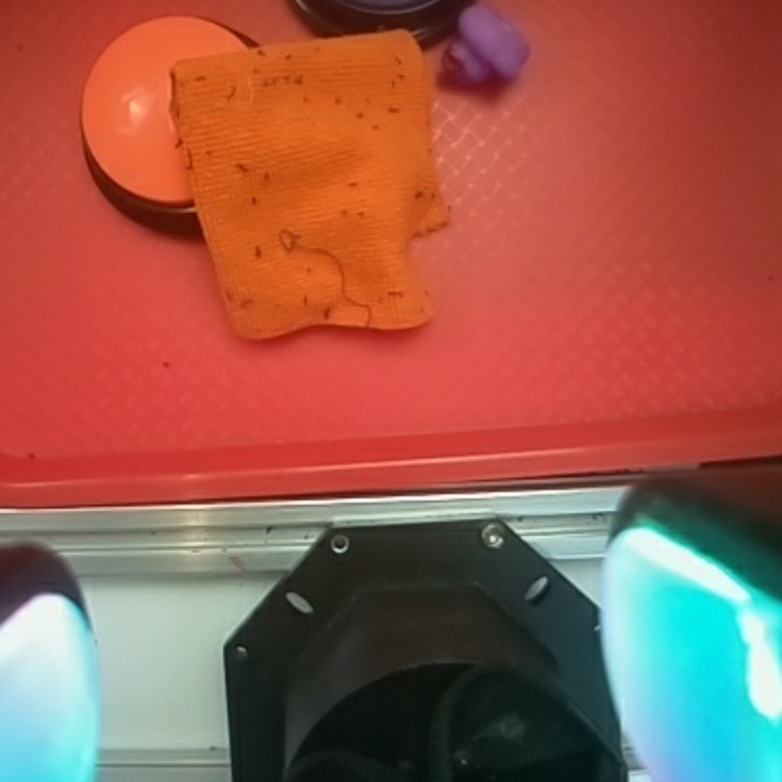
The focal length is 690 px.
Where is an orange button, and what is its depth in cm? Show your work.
Position in the image: (136, 101)
Opposite edges: (123, 212), (184, 17)
Span in the image = √((184 - 123)² + (212 - 17)²) = 204 px
Actual span ≈ 7.8 cm
Depth = focal length × actual span / span in the image = 690 × 7.8 / 204 = 26.4 cm
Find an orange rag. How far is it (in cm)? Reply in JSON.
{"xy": [315, 184], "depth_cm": 24.3}
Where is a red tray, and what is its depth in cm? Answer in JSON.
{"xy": [662, 309], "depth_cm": 28.8}
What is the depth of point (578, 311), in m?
0.287
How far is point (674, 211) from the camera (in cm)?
29.1
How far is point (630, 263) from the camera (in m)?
0.289
